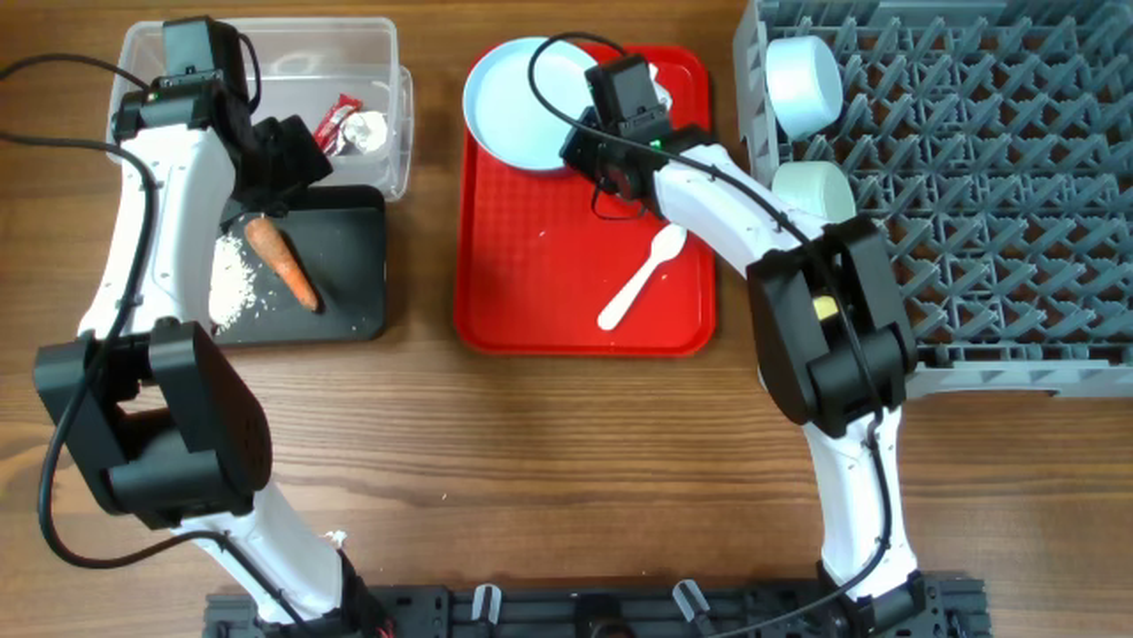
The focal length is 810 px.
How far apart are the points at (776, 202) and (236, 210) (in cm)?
48.8
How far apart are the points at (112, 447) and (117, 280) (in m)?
0.098
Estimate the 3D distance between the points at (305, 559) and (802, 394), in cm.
39.9
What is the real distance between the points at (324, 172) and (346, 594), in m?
0.392
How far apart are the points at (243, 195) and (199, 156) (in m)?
0.189
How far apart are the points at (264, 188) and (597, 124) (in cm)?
34.7
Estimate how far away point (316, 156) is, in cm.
78.6
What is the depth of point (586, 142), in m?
0.869
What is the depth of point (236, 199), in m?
0.752
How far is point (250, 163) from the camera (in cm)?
66.9
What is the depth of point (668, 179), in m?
0.680
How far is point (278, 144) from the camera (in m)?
0.761
